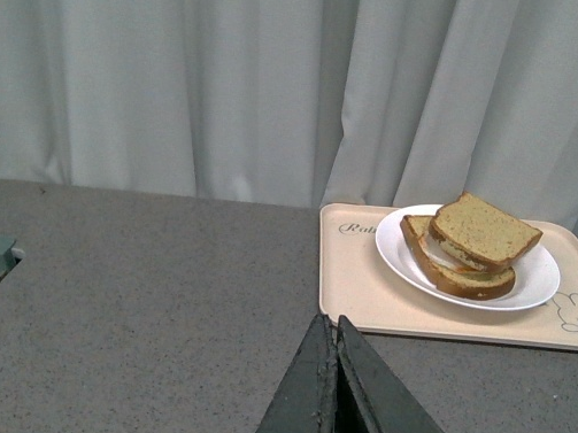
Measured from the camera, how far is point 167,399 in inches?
15.48

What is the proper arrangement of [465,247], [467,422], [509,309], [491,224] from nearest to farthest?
[467,422] → [509,309] → [465,247] → [491,224]

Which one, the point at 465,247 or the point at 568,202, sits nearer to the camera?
the point at 465,247

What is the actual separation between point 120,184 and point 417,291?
0.474 m

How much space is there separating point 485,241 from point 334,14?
334 millimetres

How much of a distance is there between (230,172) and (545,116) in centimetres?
44.1

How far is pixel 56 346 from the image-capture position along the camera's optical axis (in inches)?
17.19

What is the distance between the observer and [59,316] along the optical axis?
1.552ft

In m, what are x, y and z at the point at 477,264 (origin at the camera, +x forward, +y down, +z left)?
(0.521, 0.055, -0.214)

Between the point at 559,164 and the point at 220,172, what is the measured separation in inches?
19.14

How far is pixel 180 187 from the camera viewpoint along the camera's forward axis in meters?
0.714

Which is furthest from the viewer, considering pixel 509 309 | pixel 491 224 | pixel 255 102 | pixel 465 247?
pixel 255 102

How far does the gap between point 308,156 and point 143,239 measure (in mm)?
257

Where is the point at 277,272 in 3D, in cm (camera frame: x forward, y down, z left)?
(56.6, 7.0, 1.4)

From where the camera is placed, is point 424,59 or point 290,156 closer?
point 424,59

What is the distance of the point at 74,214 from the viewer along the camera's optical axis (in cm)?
65.0

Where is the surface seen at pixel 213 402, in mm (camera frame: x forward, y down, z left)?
(393, 164, 67)

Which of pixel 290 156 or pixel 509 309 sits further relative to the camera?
pixel 290 156

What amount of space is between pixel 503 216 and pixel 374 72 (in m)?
0.251

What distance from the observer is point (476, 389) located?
1.402 feet

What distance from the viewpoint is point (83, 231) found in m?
0.614

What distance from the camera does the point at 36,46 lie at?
0.636m

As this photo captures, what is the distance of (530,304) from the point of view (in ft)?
1.648
